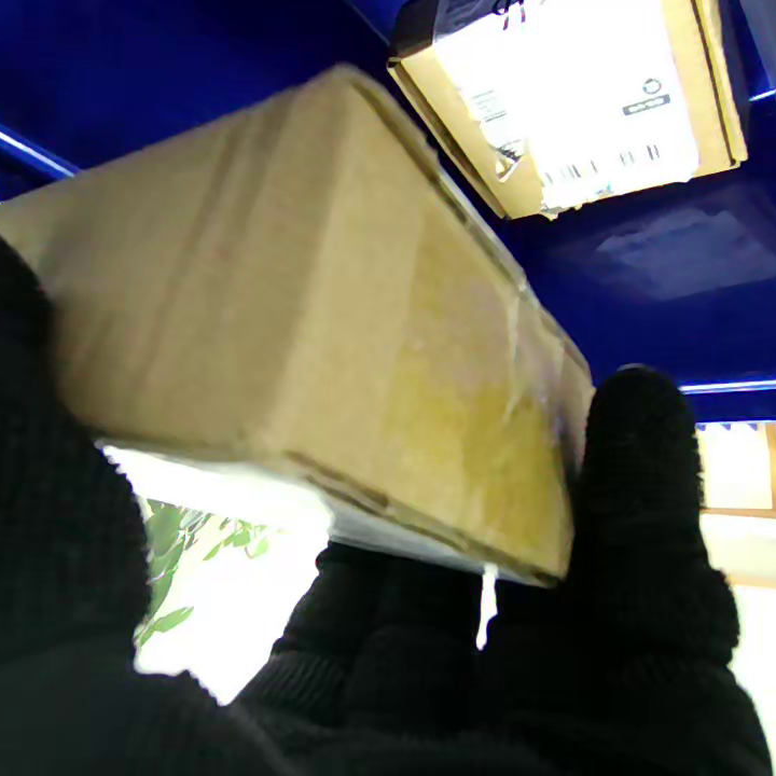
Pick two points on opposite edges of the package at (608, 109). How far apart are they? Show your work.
Actual span ≈ 12.1 cm
Opposite edges: (416, 109), (735, 109)
Apparent span = 735 - 416 = 319 px
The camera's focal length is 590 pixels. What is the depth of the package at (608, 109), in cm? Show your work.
Depth = focal length * actual span / apparent span = 590 * 12.1 / 319 = 22.4 cm
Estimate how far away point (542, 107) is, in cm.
23.3
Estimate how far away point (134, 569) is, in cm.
6.5
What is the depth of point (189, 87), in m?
0.199
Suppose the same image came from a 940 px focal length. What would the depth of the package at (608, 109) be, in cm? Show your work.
Depth = focal length * actual span / apparent span = 940 * 12.1 / 319 = 35.7 cm
